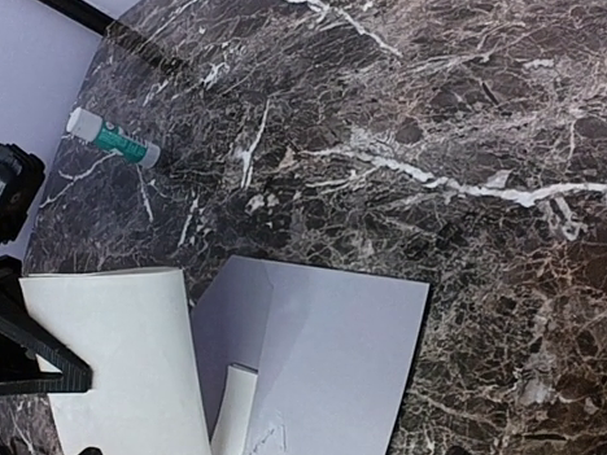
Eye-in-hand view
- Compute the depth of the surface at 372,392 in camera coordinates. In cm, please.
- 19.6 centimeters.
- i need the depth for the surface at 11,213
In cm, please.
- 19.9 centimeters.
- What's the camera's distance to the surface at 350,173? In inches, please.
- 9.8 inches.
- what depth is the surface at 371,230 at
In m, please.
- 0.229 meters.
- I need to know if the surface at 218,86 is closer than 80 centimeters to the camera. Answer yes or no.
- Yes.
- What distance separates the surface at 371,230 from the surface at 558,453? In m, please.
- 0.140 meters.
